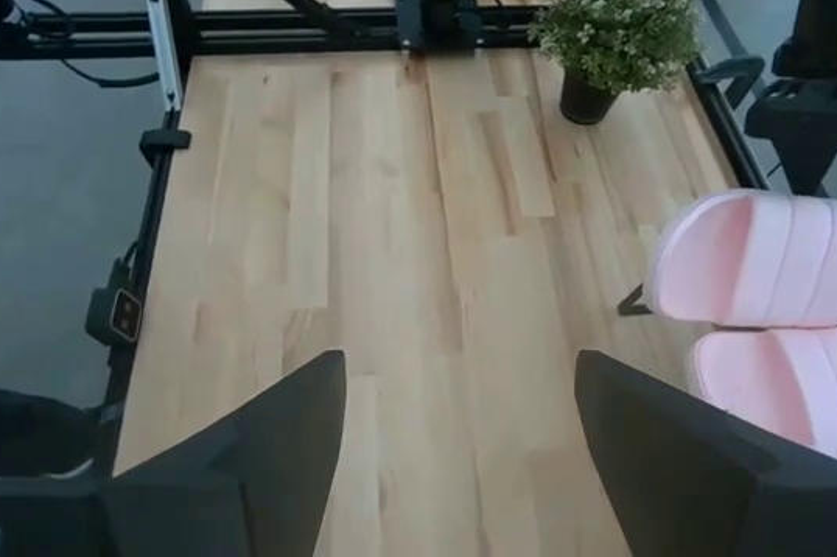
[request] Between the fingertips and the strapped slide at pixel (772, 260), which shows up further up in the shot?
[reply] The strapped slide at pixel (772, 260)
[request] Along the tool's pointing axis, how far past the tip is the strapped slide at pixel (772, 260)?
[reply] 23.3 cm
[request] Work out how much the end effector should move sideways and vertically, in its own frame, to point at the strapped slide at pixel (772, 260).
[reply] Right by 23.2 cm, down by 5.2 cm
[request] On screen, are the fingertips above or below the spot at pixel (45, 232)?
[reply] Below
